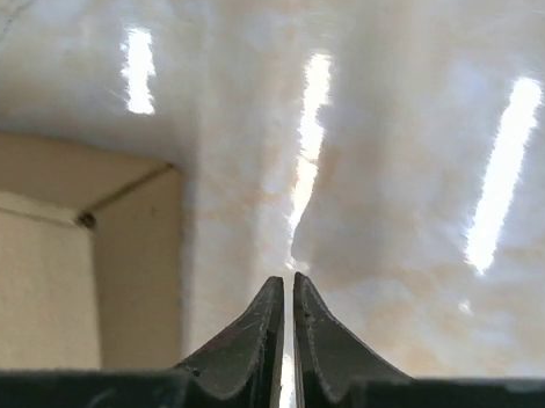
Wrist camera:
From where the picture was taken, the spot at <282, 8> is about 136 mm away.
From where the picture was taken, the spot at <441, 89> is about 132 mm away.
From where the picture was taken, the spot at <101, 45> is about 154 mm away.
From where the picture was taken, the spot at <51, 291> is about 126 mm away.
From where the picture was taken, the spot at <215, 153> is about 157 mm away.
